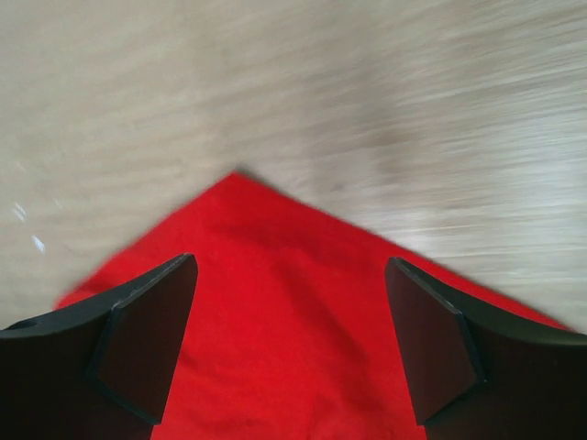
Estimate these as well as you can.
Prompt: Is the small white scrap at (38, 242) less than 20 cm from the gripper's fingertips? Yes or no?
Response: No.

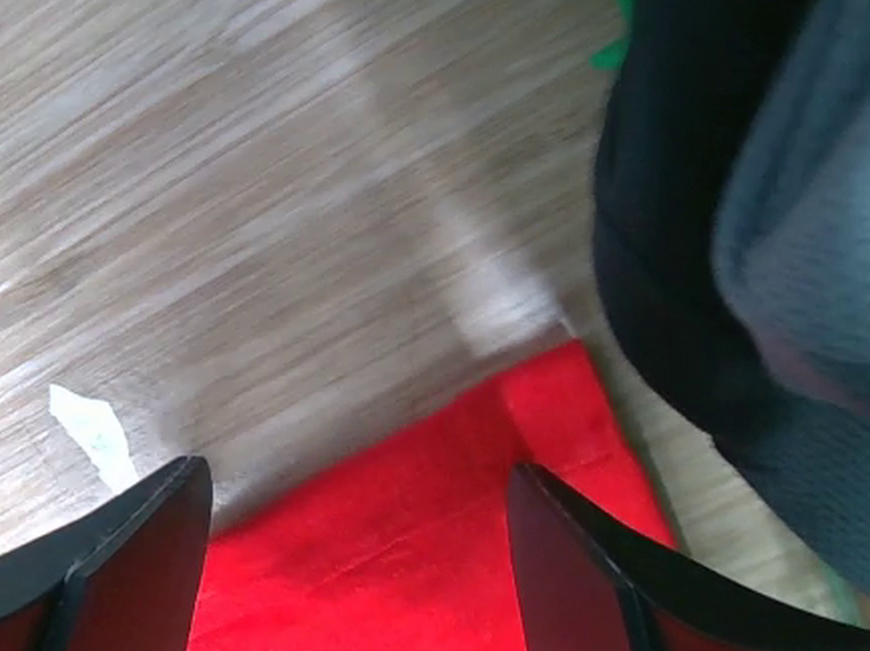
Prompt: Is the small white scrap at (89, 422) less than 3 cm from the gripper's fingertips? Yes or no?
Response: No.

